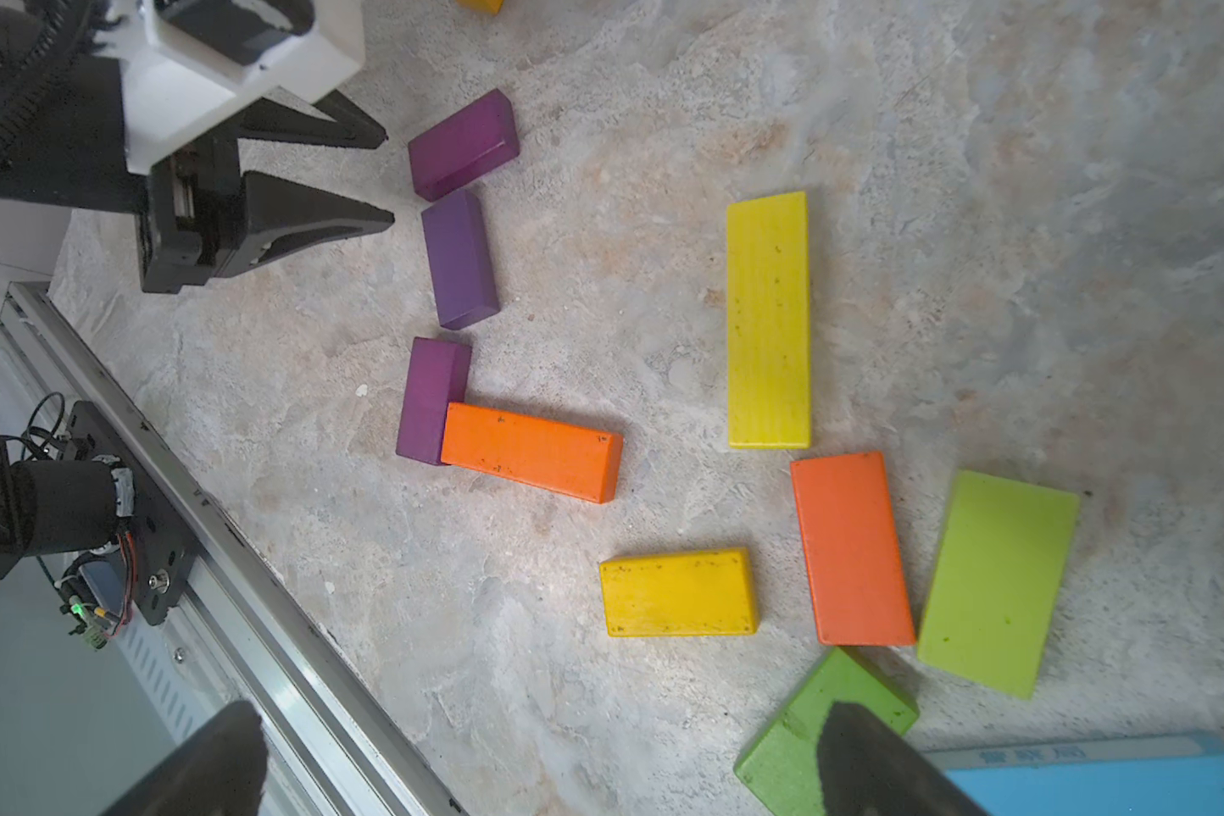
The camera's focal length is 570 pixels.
### Give me the width of the purple block seen at (472, 143), please.
A: 3 centimetres B: 1 centimetre C: 2 centimetres D: 7 centimetres
A: 3 centimetres

### If you measured the yellow block seen at (670, 595) with a tape, what would you get along its longest side?
A: 4 centimetres B: 6 centimetres C: 10 centimetres D: 2 centimetres
B: 6 centimetres

### The purple block seen at (472, 143) — how long is it?
A: 14 centimetres B: 6 centimetres
B: 6 centimetres

### Of the two, the yellow block seen at (670, 595) and the purple block seen at (472, 143), which one is farther back?
A: the purple block B: the yellow block
A: the purple block

